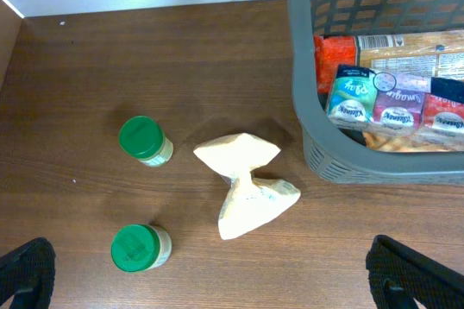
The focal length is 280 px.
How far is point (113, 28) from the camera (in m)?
0.63
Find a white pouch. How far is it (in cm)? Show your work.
Location: (234, 154)
Opposite edges: (234, 134), (263, 224)
Apparent size = √((263 - 234)² + (224 - 134)²) = 95 px
Physical size ≈ 14.6 cm
Distance = focal length × physical size / apparent size = 280 × 14.6 / 95 = 43.0 cm
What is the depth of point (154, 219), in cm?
48.8
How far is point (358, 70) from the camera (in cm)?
35.7
